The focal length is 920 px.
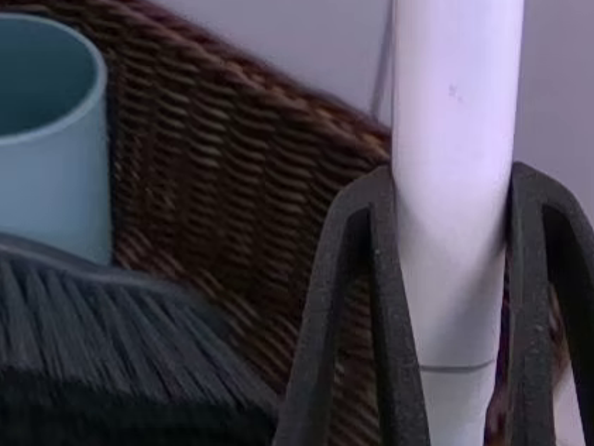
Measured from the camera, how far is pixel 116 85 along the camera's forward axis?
0.389m

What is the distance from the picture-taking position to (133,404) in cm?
27.9

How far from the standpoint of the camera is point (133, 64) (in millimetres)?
376

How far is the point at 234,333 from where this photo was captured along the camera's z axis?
1.244 ft

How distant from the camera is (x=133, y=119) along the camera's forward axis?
38.7cm

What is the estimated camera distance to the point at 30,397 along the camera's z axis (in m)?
0.268

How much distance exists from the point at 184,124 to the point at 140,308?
92 mm

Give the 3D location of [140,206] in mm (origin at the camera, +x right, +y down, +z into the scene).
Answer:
(-68, -7, 408)

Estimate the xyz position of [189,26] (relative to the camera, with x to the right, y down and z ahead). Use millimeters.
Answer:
(-41, -77, 364)

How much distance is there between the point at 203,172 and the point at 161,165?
2.4cm

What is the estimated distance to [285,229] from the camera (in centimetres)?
36.5

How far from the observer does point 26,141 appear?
11.48 inches

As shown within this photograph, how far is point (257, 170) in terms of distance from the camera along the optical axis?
36.2cm

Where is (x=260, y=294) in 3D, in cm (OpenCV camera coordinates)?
(-1.5, 3.0, 38.7)

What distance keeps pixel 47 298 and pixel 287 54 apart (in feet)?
0.420
